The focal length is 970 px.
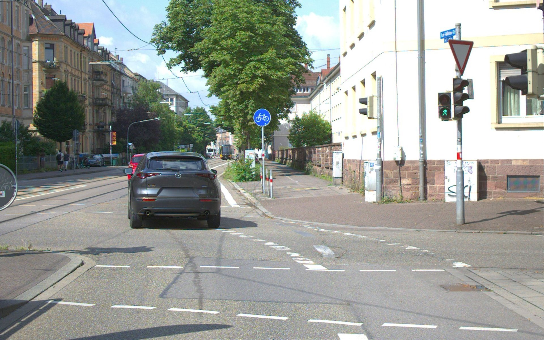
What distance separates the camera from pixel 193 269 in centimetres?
1276

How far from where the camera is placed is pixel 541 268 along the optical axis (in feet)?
42.7

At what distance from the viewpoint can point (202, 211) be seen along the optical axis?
1833 centimetres

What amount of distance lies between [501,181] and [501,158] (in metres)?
0.57

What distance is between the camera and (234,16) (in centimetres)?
5354

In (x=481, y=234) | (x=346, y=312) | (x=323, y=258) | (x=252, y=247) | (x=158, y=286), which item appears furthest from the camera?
(x=481, y=234)

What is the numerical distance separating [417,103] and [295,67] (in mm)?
35944

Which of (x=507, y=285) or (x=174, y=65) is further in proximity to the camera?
(x=174, y=65)

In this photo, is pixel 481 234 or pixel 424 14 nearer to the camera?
pixel 481 234

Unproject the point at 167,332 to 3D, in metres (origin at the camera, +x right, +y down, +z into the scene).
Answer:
(-0.87, 1.41, 8.31)

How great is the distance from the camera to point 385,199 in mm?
25351

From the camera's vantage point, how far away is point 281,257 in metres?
14.2

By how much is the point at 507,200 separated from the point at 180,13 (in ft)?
136

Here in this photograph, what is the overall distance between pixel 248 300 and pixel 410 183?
15158 mm

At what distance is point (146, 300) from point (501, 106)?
15933mm

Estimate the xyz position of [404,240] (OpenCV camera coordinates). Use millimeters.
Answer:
(2346, 1280, 16970)

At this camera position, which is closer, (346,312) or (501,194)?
(346,312)

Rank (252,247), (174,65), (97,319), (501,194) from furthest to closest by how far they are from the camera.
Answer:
(174,65), (501,194), (252,247), (97,319)

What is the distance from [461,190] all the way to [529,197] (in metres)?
1.64

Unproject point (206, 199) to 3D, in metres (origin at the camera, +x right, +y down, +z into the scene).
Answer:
(-1.21, 0.62, 18.42)

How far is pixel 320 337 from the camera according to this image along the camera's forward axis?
27.4 feet

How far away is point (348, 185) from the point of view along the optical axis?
33.7m

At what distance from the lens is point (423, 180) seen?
24783 mm
